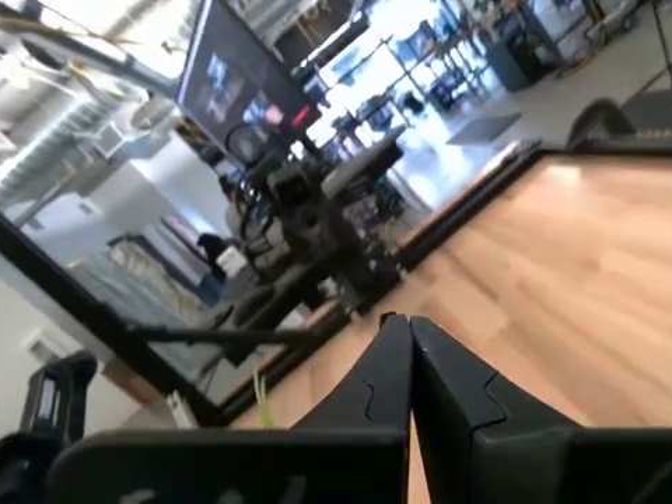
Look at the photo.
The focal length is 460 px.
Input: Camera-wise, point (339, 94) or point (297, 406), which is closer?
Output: point (297, 406)
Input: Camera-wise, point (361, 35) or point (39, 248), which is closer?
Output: point (39, 248)
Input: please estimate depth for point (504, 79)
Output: 4.97 m
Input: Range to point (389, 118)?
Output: 5.27 m
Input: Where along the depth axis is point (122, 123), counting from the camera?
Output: 5.24 m
